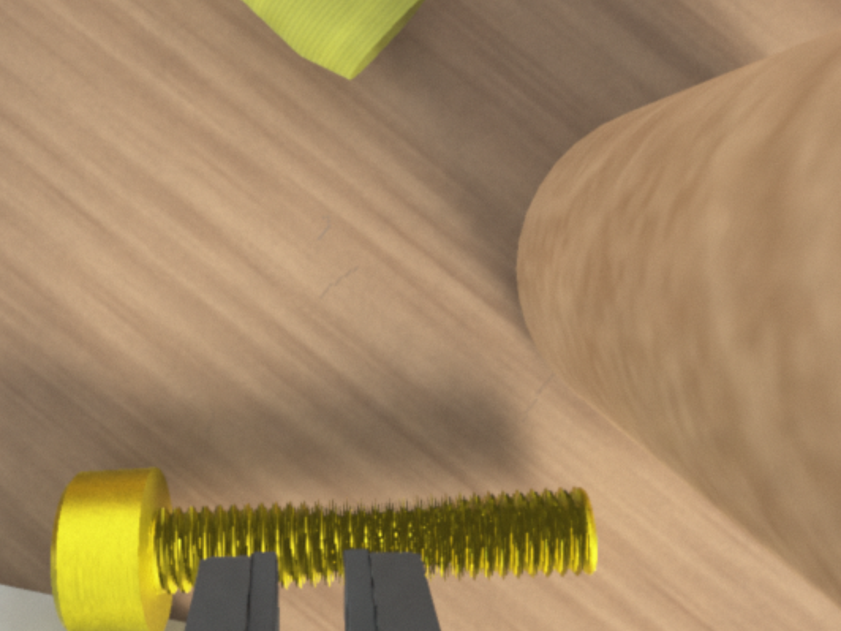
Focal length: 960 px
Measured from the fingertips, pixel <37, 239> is 61 mm away.
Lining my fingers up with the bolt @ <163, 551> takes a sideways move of 16 mm left.
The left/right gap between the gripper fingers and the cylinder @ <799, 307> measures 21 mm right.
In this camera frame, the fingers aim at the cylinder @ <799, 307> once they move up.
